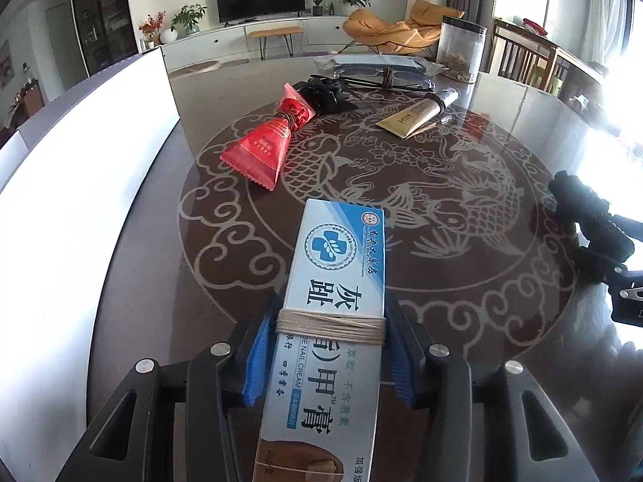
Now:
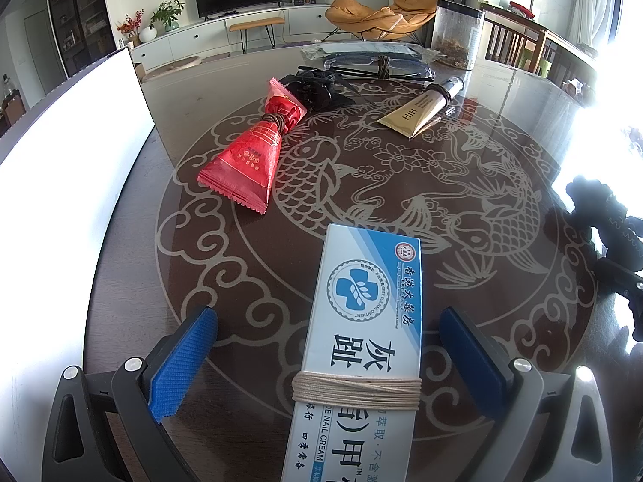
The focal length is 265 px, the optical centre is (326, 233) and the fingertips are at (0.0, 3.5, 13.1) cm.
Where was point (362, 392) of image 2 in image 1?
[333, 325]
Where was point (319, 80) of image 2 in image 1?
[327, 87]
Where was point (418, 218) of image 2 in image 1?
[402, 201]
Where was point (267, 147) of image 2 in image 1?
[278, 137]
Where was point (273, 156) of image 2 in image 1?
[283, 146]
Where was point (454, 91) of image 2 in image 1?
[449, 100]
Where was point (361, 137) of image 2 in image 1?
[360, 136]
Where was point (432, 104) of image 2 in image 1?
[426, 111]
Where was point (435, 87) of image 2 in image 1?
[431, 96]
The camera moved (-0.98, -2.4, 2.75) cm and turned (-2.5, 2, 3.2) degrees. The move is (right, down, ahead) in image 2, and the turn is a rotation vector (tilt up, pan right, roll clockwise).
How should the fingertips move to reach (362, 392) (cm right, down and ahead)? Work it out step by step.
Same point in image 1: (333, 325)
Lens distortion: too large to triangulate
Estimated depth ~ 7.2 cm
Right of the camera ~ 1.1 cm
Down from the camera ~ 5.0 cm
From the fingertips = (right, down, depth) - fingertips = (1.1, 5.0, 7.2) - (0.0, 3.5, 13.1) = (1.1, 1.5, -5.9) cm
Would closing now pinch that exact spot? no
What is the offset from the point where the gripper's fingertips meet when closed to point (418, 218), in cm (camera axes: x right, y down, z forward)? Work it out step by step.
Same point in image 1: (402, 201)
Lens distortion: small
With the camera's turn undone = (402, 201) rotated by (2.5, -2, -3.2) degrees = (390, 186)
Parallax in y = 186 - 218 = -32 px
Pixels from centre = 186 - 233 = -47 px
Depth = (focal length * move down - pixels from centre * move ahead) / parallax = (265 * (-2.4) - (-47) * 2.75) / (-32) = (-636 - (-129.25)) / (-32) = -506.75 / (-32) = 15.8 cm
Right of the camera ~ 5.7 cm
Down from the camera ~ -0.9 cm
From the fingertips = (right, down, depth) - fingertips = (5.7, -0.9, 15.8) - (0.0, 3.5, 13.1) = (5.7, -4.4, 2.7) cm
Would closing now pinch that exact spot? no
